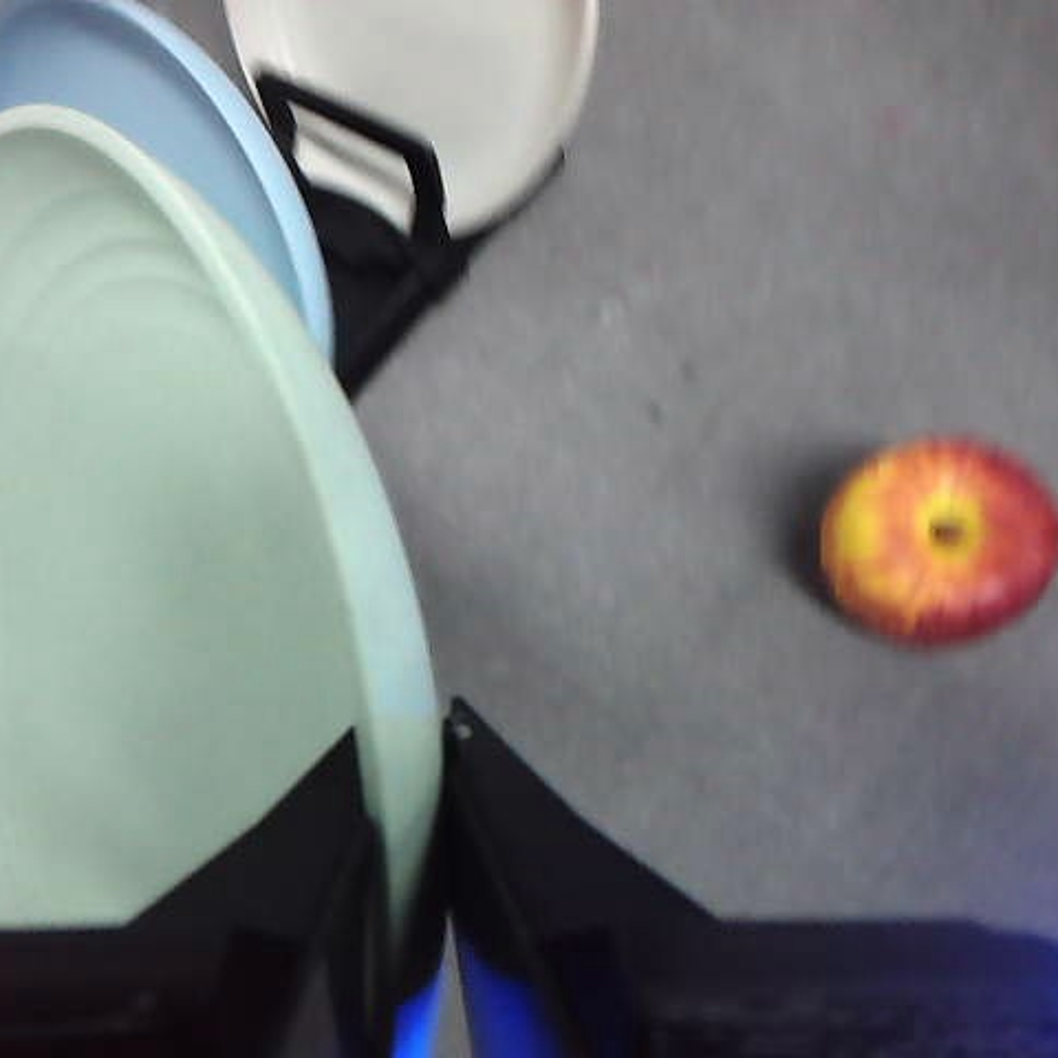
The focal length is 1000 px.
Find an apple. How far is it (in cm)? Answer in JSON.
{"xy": [940, 534], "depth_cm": 32.7}
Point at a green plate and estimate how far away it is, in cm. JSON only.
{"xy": [135, 585], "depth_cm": 18.1}
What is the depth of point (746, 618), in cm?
39.0
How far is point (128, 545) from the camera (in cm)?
18.1
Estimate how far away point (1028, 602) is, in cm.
32.3
